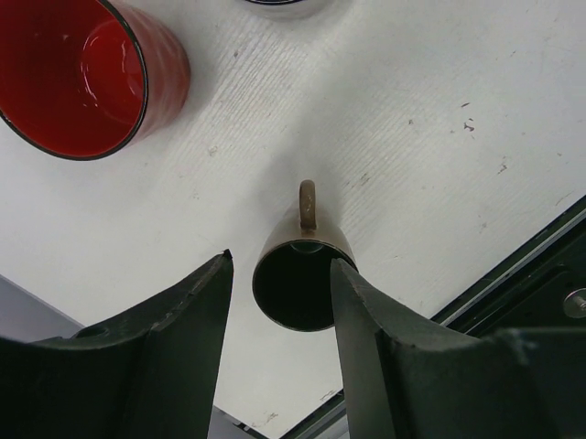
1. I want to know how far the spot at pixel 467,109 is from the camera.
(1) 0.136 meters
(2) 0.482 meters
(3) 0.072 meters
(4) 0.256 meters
4
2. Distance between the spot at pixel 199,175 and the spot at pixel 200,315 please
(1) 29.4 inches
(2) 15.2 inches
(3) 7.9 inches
3
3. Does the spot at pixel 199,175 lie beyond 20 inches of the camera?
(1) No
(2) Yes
1
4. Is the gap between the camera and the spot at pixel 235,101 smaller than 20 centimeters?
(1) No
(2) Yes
1
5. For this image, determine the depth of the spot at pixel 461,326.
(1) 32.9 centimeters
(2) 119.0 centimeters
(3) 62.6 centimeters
1
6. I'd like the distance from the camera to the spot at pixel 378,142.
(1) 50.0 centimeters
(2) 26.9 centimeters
2
